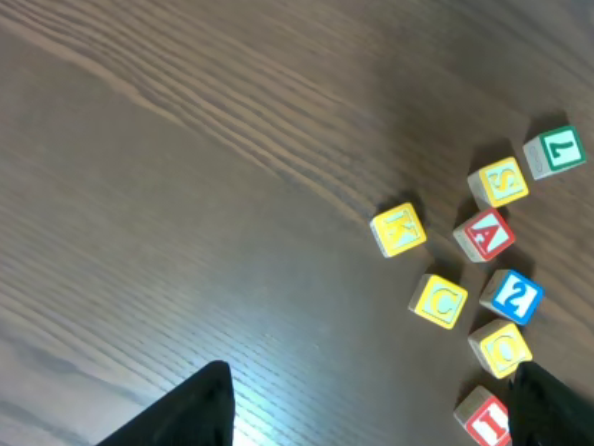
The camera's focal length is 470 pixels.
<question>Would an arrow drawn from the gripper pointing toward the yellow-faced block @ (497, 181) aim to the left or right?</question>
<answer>right</answer>
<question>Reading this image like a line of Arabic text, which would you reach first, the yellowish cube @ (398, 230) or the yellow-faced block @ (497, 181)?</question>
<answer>the yellow-faced block</answer>
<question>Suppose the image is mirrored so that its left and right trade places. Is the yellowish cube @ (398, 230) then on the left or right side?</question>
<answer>left</answer>
